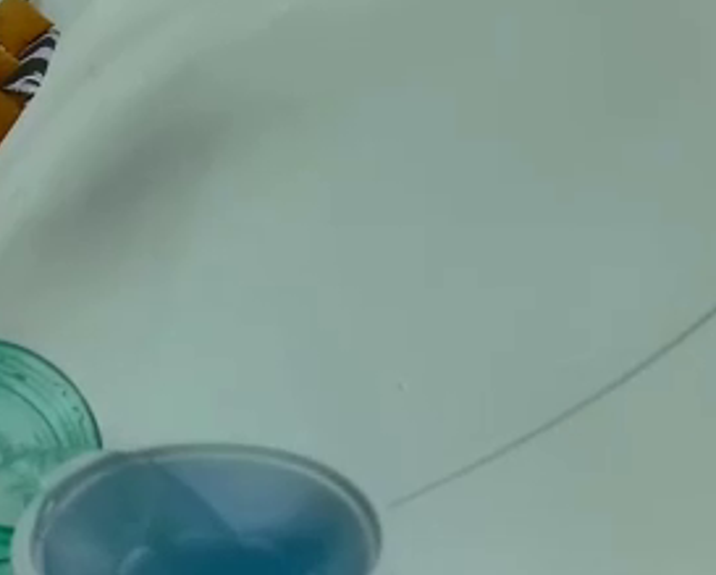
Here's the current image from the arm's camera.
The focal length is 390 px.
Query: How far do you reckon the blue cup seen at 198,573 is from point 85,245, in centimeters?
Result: 37.2 cm
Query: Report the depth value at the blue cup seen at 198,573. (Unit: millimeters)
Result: 81 mm
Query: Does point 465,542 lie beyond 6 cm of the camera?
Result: Yes
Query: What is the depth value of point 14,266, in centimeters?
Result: 43.3 cm
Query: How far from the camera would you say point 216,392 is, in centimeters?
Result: 19.4 cm
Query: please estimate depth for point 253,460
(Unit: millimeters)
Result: 90 mm
